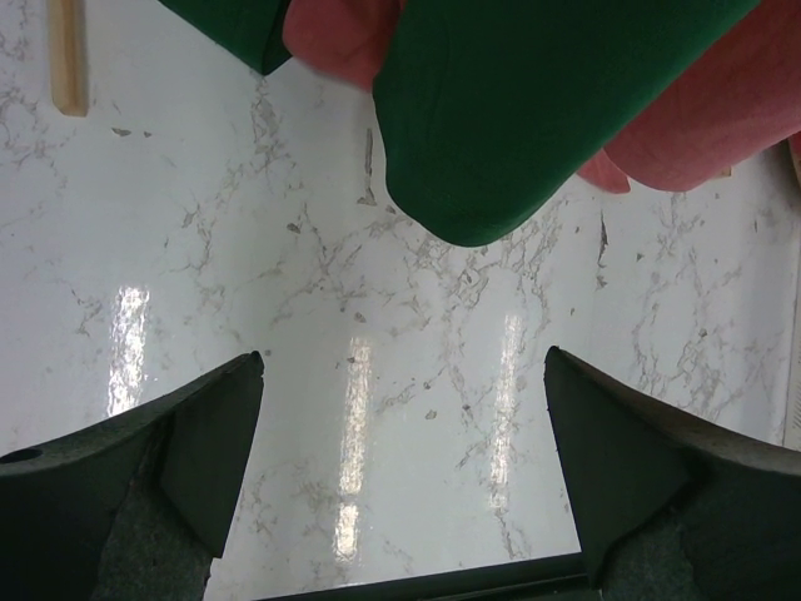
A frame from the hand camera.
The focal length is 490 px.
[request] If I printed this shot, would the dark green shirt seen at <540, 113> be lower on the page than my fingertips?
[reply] no
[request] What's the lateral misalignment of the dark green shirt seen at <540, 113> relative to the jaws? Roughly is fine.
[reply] 2 in to the right
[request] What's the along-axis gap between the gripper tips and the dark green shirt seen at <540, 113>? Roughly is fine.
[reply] 3 in
